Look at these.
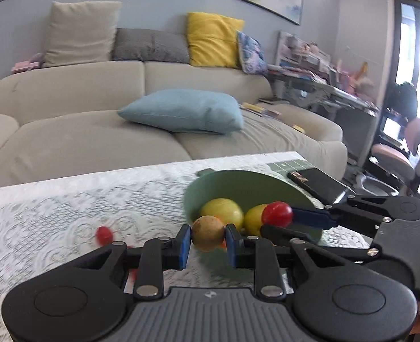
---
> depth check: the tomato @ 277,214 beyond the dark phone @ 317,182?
No
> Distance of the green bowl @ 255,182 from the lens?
About 359 mm
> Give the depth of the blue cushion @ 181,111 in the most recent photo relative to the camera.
About 705 mm
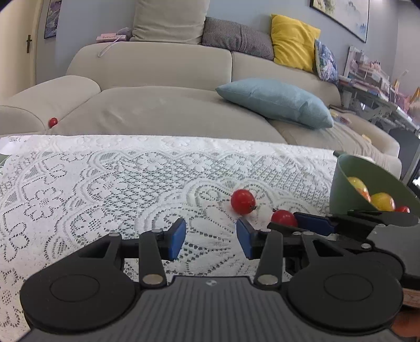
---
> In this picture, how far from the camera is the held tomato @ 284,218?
About 197 mm
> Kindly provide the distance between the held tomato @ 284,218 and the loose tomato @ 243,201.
About 54 mm
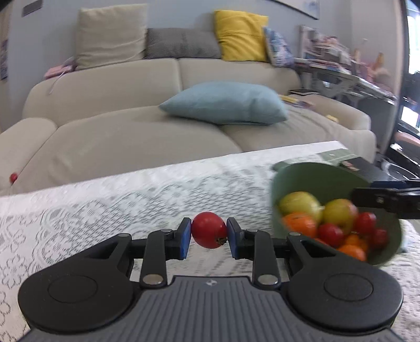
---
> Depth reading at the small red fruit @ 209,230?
About 140 mm
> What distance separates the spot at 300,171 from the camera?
About 273 mm
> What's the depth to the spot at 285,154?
About 493 mm
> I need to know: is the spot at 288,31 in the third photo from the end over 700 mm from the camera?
Yes
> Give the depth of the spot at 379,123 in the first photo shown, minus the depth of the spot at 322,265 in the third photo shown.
1594 mm
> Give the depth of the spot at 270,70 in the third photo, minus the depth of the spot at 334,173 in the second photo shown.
990 mm
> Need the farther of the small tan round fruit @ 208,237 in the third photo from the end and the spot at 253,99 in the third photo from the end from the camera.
The spot at 253,99 in the third photo from the end
